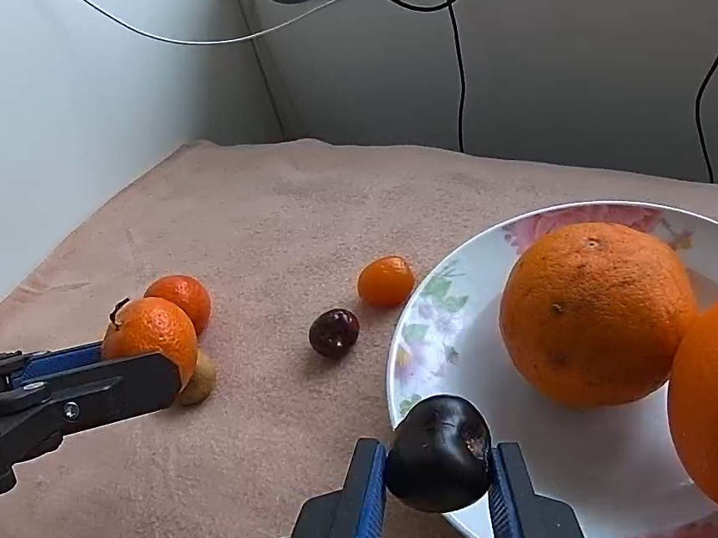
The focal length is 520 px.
How about the dark plum-like fruit at (439, 439), does it exceed 1 centimetre across? Answer yes or no.
Yes.
